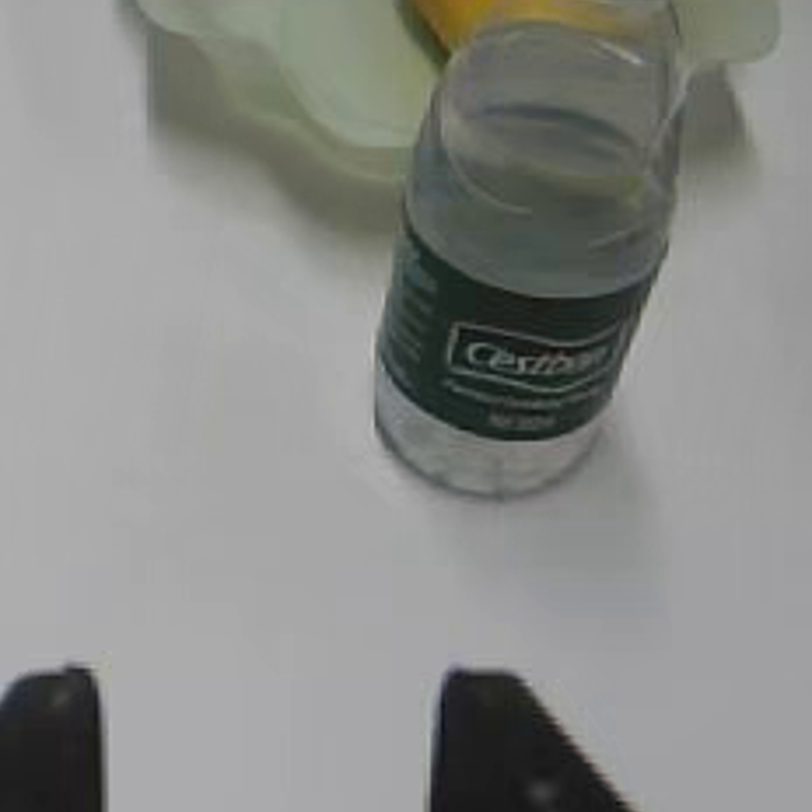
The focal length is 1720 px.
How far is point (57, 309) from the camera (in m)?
0.481
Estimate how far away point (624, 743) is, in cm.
40.2
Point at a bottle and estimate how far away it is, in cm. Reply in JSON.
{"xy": [540, 197], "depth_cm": 37.4}
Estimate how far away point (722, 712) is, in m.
0.410
